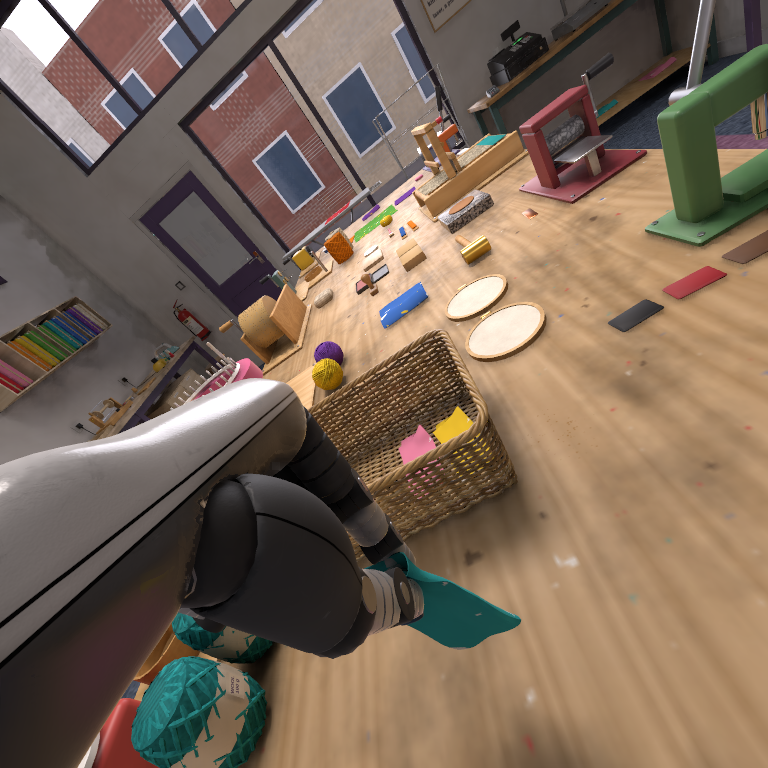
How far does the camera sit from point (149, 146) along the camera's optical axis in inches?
135.26

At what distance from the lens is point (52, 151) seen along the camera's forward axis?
3397 mm

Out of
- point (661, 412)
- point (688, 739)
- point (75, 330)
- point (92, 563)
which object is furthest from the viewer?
point (75, 330)

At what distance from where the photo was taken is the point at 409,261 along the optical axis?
1207mm

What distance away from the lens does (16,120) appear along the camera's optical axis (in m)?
3.256

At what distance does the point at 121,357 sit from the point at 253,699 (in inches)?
167.00

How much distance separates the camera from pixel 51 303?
3.393m

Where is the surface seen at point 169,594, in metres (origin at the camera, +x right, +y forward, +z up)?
(-0.045, 0.076, -0.044)

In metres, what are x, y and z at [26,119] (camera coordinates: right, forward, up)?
(-3.213, 3.258, 2.377)

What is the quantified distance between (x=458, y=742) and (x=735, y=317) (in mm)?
533

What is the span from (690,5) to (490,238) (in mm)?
4029

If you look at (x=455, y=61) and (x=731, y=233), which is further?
(x=455, y=61)

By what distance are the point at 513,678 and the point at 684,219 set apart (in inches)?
26.46

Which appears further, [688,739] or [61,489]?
[688,739]

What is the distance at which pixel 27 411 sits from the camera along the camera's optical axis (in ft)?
9.030

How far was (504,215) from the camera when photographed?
106.8 centimetres

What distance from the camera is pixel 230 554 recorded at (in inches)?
3.49

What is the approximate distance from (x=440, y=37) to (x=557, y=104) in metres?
3.331

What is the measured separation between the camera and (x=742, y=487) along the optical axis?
1.035 ft

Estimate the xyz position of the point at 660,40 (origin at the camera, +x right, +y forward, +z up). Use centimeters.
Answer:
(253.1, 331.9, 314.5)

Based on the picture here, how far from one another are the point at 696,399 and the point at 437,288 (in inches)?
27.07

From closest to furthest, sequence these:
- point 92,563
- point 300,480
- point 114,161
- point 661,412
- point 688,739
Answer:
point 92,563
point 300,480
point 688,739
point 661,412
point 114,161

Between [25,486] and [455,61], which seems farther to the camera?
[455,61]
